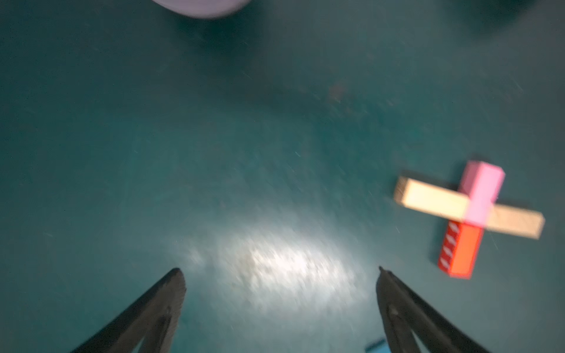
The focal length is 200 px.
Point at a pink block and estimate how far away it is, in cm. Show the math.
Position in the image: (483, 175)
Edge pixels: (469, 223), (487, 163)
Size in pixels = √((487 − 469)² + (223 − 163)²) = 63 px
Real size ≈ 6.1 cm
Depth = focal length × real size ÷ size in pixels = 200 × 6.1 ÷ 63 = 19.4 cm
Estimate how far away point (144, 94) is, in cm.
17.1
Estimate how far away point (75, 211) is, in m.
0.18
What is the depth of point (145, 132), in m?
0.17
